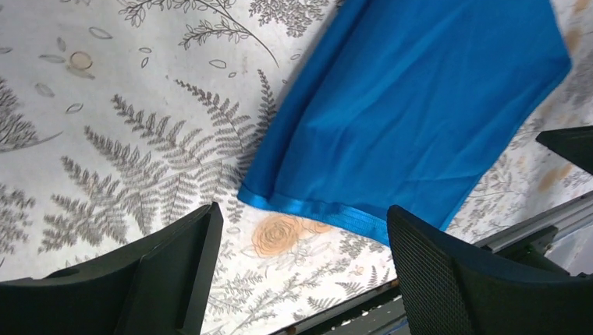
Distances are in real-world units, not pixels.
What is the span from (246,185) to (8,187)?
0.371ft

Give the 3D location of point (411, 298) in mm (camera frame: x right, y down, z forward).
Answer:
(39, 45, 112)

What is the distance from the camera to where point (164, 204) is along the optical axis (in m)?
0.192

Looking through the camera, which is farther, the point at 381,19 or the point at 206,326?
the point at 206,326

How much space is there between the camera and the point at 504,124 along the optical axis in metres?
0.312

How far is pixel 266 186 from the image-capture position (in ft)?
0.691

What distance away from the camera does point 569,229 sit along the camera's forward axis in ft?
1.920

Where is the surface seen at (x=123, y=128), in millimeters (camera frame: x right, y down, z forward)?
(-83, -19, 163)

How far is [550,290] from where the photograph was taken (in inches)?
1.86

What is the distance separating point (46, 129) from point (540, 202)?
0.561 metres

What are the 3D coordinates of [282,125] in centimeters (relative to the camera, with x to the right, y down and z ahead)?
(-0.8, -2.5, 19.9)

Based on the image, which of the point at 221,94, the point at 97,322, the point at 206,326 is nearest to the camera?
the point at 97,322

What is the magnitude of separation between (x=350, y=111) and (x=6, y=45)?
0.548 ft

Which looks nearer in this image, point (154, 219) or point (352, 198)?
point (154, 219)

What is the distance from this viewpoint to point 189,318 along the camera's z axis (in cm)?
11.0

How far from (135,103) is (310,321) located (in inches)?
10.29

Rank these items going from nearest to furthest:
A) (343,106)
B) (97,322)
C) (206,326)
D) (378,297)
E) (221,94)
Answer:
(97,322) < (221,94) < (343,106) < (206,326) < (378,297)

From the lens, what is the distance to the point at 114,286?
0.225ft

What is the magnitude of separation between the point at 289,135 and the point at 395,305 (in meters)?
0.292

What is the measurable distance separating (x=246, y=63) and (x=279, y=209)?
0.094 m

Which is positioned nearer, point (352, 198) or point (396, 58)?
point (396, 58)

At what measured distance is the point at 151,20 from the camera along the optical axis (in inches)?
5.83

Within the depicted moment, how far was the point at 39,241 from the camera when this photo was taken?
170 millimetres
